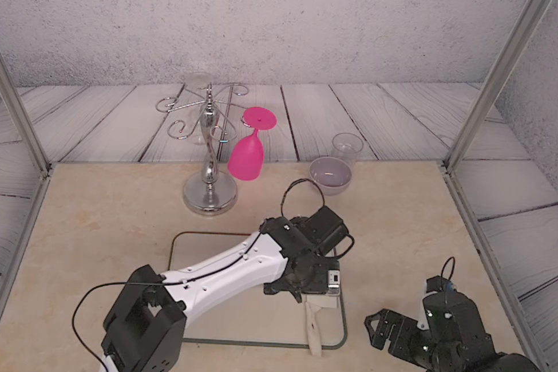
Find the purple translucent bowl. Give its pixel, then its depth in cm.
(329, 175), 116.7 cm
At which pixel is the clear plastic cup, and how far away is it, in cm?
(348, 145), 121.7 cm
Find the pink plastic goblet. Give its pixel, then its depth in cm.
(246, 162), 103.5 cm
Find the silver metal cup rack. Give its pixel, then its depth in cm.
(212, 191), 115.2 cm
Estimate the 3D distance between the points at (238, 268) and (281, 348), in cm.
40.0
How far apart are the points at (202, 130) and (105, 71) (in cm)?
29.6
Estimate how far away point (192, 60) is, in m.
1.03
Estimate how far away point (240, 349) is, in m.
0.89
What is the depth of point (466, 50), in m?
1.01
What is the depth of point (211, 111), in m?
0.95
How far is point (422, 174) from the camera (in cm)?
122.3
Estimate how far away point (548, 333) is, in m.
0.91
